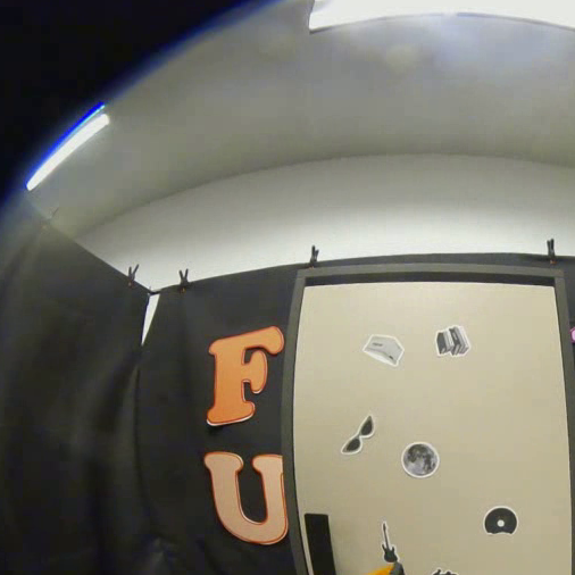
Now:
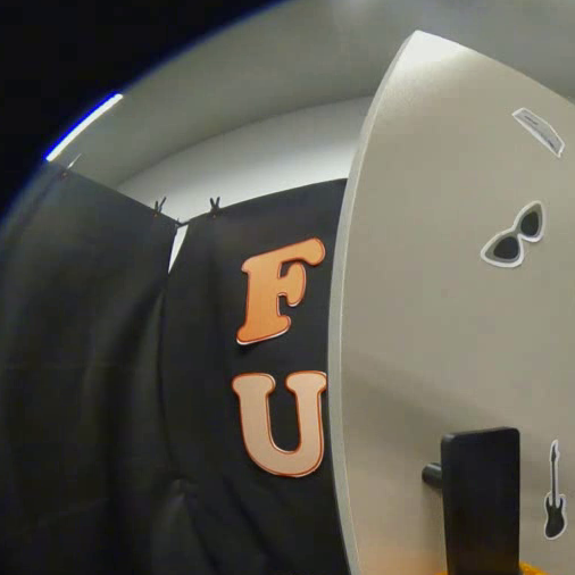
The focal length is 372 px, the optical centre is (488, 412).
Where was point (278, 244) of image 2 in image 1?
[242, 329]
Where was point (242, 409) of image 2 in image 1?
[214, 483]
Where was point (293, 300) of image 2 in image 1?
[256, 387]
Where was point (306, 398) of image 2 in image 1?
[270, 477]
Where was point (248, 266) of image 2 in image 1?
[215, 349]
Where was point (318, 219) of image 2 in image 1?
[278, 307]
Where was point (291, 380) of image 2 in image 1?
[257, 461]
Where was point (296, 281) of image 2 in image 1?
[258, 368]
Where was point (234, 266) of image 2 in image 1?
[202, 345]
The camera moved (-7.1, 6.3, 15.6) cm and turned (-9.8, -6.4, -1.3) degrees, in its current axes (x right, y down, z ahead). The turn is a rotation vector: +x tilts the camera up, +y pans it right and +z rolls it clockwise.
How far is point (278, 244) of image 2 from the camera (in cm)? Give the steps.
In image 1: (242, 329)
Lens distortion: too large to triangulate
Depth: about 74.5 cm
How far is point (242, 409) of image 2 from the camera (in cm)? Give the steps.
In image 1: (214, 483)
Lens distortion: too large to triangulate
Depth: about 76.3 cm
